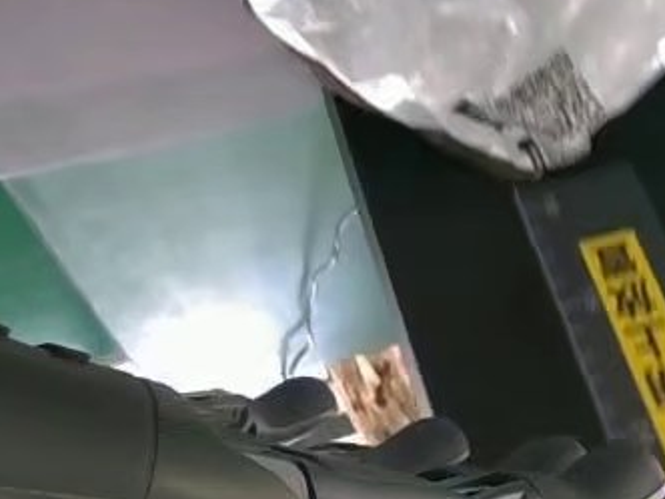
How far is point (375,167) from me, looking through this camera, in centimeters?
About 32.8 centimeters from the camera.
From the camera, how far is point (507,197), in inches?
12.5 inches.
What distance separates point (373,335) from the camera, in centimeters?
It's roughly 65.6 centimeters from the lens.
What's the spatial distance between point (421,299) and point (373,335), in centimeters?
Around 35.4 centimeters.
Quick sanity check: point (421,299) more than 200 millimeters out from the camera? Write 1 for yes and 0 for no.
1
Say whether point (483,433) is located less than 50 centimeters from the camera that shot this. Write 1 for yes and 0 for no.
1
